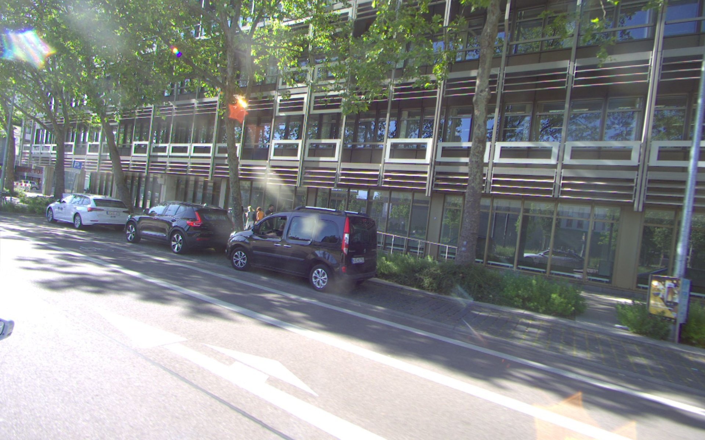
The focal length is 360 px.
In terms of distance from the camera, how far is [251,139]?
85.9 ft

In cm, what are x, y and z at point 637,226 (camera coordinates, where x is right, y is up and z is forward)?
(1051, 14, 1341)

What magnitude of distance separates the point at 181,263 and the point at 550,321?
30.3 ft

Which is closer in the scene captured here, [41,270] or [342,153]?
[41,270]

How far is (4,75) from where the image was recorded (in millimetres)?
17626

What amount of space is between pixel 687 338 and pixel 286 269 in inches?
336

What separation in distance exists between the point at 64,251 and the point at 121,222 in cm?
667

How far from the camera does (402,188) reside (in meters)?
16.8

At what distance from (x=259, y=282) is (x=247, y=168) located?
15012 mm

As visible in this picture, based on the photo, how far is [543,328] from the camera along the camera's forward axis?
7.34 m

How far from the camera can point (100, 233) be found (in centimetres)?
1497

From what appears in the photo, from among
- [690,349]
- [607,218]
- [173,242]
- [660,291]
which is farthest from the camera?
[607,218]

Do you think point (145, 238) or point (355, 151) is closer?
point (145, 238)

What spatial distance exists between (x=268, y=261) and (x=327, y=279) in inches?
71.1

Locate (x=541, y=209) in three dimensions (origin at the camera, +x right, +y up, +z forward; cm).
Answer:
(803, 83, 1551)

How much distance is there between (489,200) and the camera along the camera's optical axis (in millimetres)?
16663

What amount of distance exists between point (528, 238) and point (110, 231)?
26026mm

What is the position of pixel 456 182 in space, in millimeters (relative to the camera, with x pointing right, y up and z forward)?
(4744, 2108, 16690)

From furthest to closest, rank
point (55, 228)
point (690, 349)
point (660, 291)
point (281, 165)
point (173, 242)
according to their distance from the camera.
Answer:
point (281, 165)
point (55, 228)
point (173, 242)
point (660, 291)
point (690, 349)

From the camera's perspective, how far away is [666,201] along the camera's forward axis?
12.1 metres

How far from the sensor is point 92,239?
41.9ft

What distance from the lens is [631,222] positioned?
44.3 feet

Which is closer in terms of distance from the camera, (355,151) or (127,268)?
(127,268)
